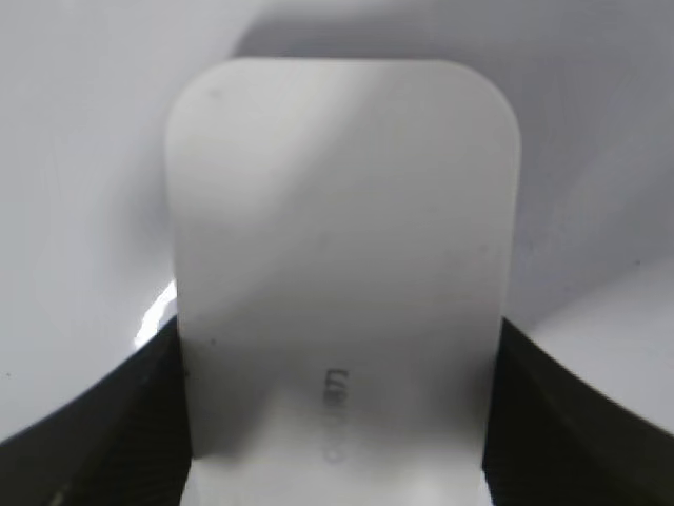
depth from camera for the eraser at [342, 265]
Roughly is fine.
9 centimeters.
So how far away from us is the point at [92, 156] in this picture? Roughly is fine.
15 centimeters.
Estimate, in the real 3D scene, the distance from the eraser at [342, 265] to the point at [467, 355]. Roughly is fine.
3 centimeters.
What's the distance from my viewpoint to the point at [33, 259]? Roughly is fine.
16 centimeters.
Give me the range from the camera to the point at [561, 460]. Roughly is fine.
7 centimeters.
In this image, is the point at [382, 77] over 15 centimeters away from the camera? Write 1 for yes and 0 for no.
0
